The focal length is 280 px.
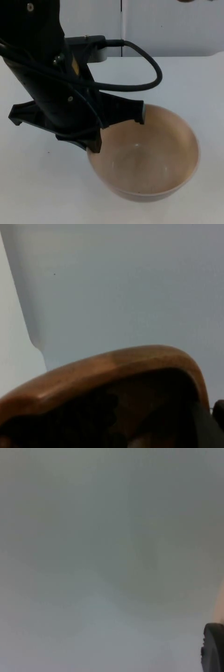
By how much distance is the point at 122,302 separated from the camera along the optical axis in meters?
0.517

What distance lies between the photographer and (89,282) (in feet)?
1.731

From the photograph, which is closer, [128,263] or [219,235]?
[219,235]

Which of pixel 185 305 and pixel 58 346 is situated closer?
pixel 185 305

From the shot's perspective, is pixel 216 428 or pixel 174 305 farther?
pixel 174 305

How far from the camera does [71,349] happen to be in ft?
2.009

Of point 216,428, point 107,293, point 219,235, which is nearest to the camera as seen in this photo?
point 216,428

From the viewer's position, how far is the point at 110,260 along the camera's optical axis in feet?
1.620

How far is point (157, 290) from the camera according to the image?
0.484m

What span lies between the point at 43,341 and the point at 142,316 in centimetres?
24.5

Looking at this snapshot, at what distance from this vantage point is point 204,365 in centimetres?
51.3

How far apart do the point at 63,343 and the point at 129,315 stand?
17.3cm

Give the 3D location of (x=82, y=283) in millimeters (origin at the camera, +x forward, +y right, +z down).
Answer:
(535, -56, -99)

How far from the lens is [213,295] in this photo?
45.4cm

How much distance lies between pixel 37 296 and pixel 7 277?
70mm

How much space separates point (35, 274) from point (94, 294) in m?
0.134

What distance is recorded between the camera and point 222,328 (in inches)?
18.64

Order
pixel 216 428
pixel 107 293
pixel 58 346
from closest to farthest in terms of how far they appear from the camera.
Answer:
pixel 216 428 → pixel 107 293 → pixel 58 346

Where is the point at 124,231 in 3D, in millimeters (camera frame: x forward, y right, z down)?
(464, 20, -167)

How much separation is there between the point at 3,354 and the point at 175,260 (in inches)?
13.86

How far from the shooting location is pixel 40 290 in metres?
0.580

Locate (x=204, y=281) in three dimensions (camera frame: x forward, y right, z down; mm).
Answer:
(451, 141, -83)

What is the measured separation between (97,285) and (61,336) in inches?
5.88
